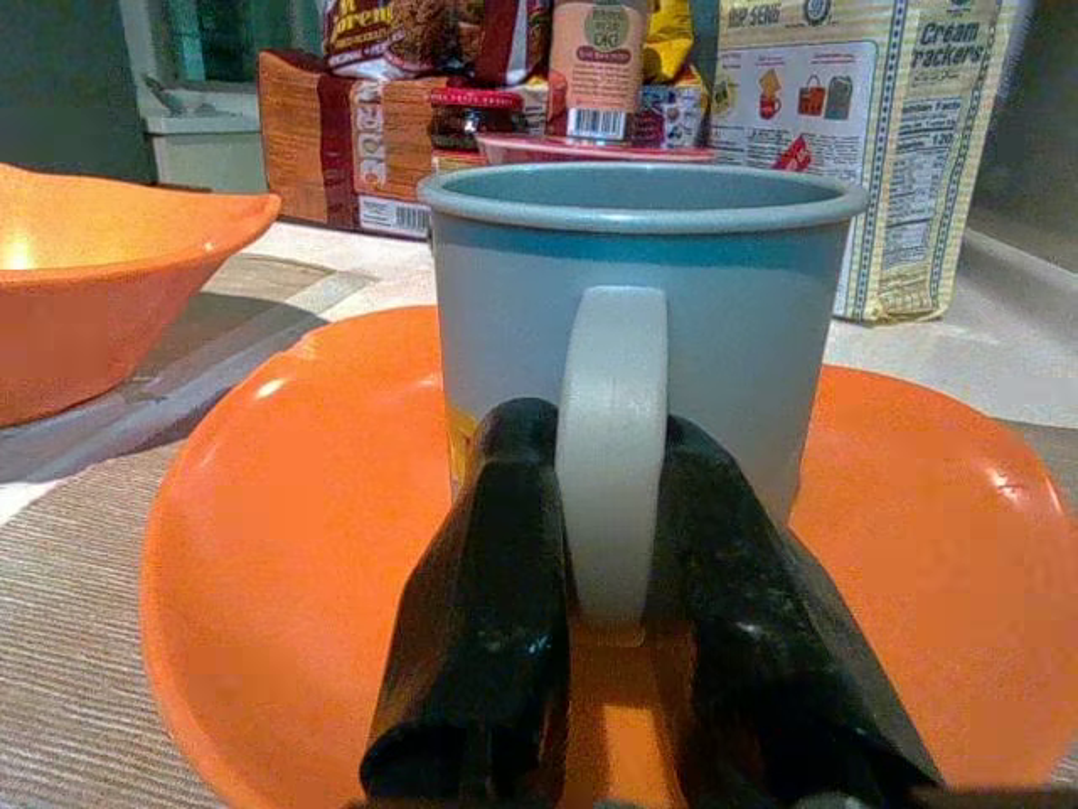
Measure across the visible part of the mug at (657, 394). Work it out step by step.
Physical span ≈ 7.0 cm
Endpoints: (447, 394), (812, 394)
Span in the image = 812 - 447 = 365 px
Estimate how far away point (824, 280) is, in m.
0.115
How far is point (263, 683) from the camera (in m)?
0.108
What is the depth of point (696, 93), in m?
0.425
